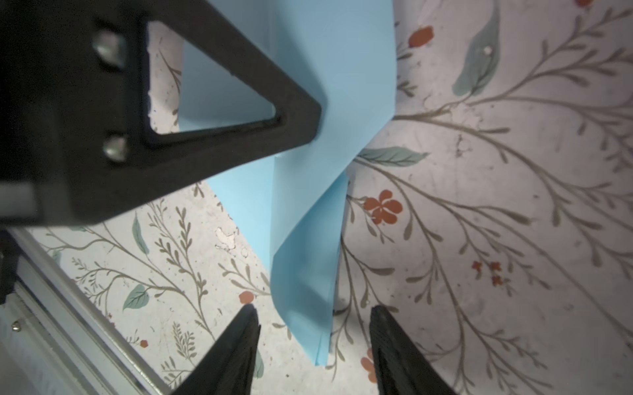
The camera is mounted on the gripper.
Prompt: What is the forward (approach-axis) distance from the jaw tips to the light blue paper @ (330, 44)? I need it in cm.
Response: In the pointing direction, the distance still to close between the jaws and the light blue paper @ (330, 44) is 5.0 centimeters.

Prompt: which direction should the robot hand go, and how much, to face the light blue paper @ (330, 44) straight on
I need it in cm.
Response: The alignment correction needed for the light blue paper @ (330, 44) in the end effector's frame is 0.8 centimeters right and 9.8 centimeters up.

